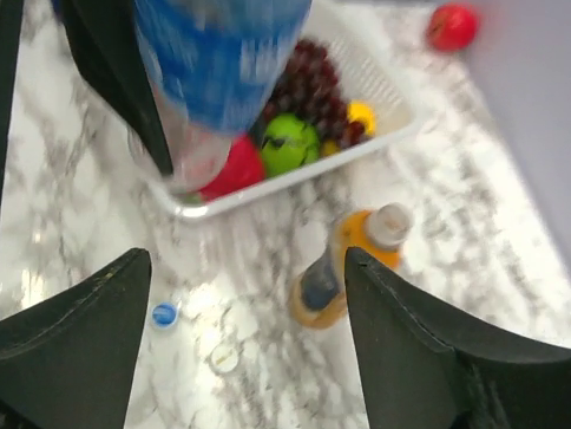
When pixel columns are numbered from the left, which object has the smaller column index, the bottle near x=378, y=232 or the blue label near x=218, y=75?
the blue label
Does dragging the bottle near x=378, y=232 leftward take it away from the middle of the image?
no
